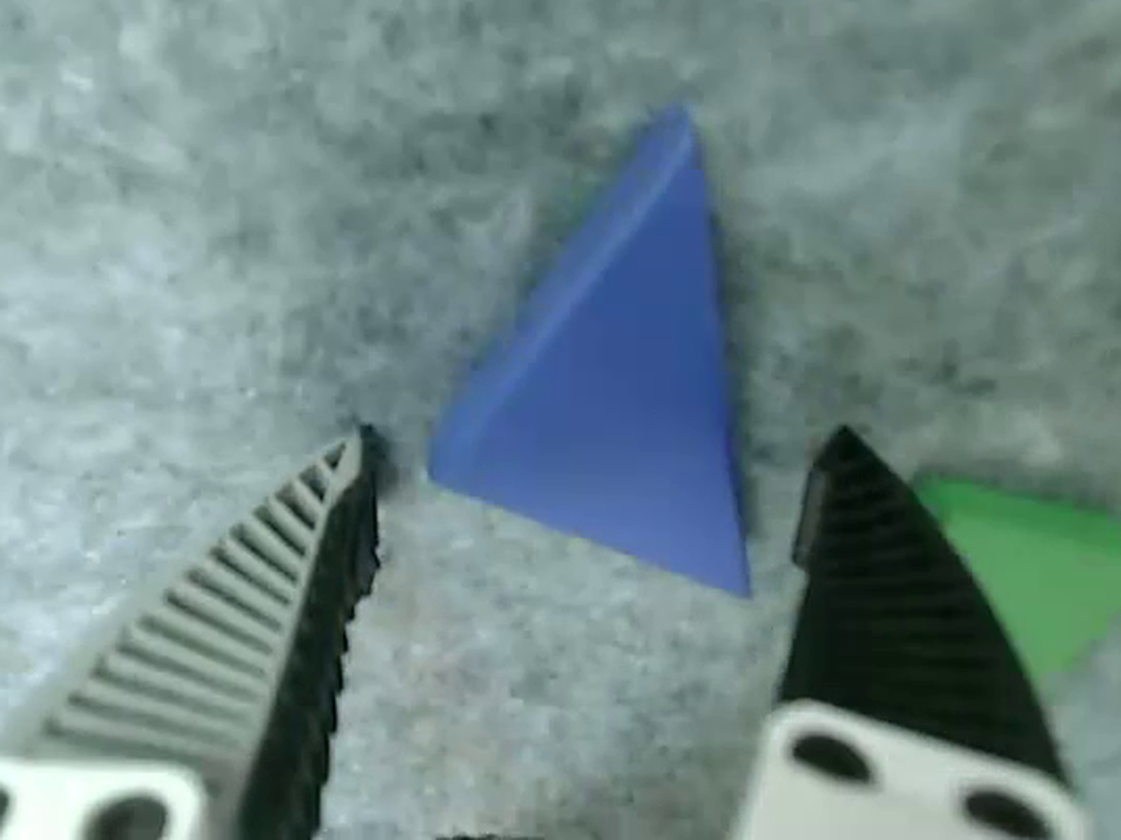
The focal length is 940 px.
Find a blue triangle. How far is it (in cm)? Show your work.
Pixel: (587, 426)
Endpoints: (473, 375), (721, 349)
Size in the image = √((721 − 473)² + (375 − 349)²) = 249 px
Physical size ≈ 3.0 cm
Distance from the camera = focal length × physical size / size in the image = 940 × 3.0 / 249 = 11.3 cm
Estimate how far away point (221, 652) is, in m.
0.088
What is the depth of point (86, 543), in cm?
13.1
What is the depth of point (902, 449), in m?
0.127
